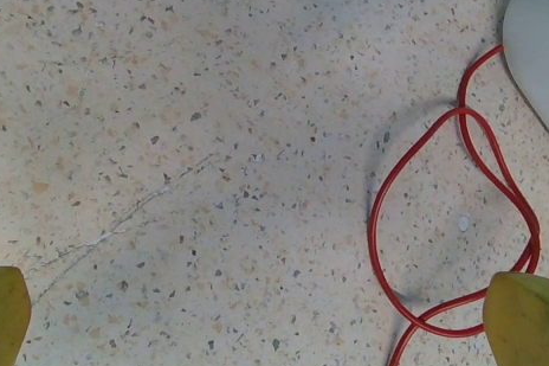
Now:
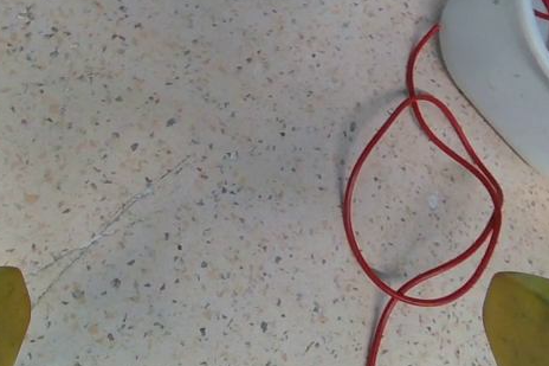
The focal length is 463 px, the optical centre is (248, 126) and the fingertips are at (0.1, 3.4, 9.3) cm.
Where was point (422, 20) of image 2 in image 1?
[469, 29]
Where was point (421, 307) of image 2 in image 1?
[442, 336]
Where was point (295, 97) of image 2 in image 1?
[329, 100]
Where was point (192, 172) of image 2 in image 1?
[214, 172]
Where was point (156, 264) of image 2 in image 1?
[168, 269]
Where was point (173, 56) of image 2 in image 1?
[204, 45]
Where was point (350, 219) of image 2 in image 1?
[376, 236]
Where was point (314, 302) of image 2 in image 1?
[330, 322]
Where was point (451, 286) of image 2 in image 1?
[474, 315]
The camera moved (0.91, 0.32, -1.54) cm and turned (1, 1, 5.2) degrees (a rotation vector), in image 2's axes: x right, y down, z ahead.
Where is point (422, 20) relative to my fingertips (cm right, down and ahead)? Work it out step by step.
In image 1: (469, 29)
Lens distortion: small
Corrected for the turn = (469, 29) rotated by (-1, -1, -5.2) degrees = (449, 19)
Parallax in x = 449 − 422 = 27 px
Pixels from centre = 449 − 248 = 201 px
Depth = (focal length × move right − pixels from centre × move ahead) / parallax = (463 × 0.91 − 201 × (-1.54)) / 27 = (421.33 − (-309.54)) / 27 = 730.87 / 27 = 27.1 cm
Right of the camera = (x − centre x) × depth / focal length = (422 − 248) × 27.1 / 463 = 10.2 cm
Down from the camera = (y − centre y) × depth / focal length = (20 − 126) × 27.1 / 463 = -6.2 cm
Offset = (right, down, depth) − fingertips = (10.2, -6.2, 27.1) − (0.1, 3.4, 9.3) = (10.1, -9.6, 17.8) cm
Would the fingertips close on that exact spot? no
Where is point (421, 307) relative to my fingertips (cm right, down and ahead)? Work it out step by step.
In image 1: (442, 336)
Lens distortion: small
Corrected for the turn = (442, 336) rotated by (-1, -1, -5.2) degrees = (453, 326)
Parallax in x = 453 − 421 = 32 px
Pixels from centre = 453 − 248 = 205 px
Depth = (focal length × move right − pixels from centre × move ahead) / parallax = (463 × 0.91 − 205 × (-1.54)) / 32 = (421.33 − (-315.7)) / 32 = 737.03 / 32 = 23.0 cm
Right of the camera ≈ 8.7 cm
Down from the camera ≈ 9.1 cm
Offset = (right, down, depth) − fingertips = (8.7, 9.1, 23.0) − (0.1, 3.4, 9.3) = (8.6, 5.7, 13.7) cm
Would the fingertips close on that exact spot? no
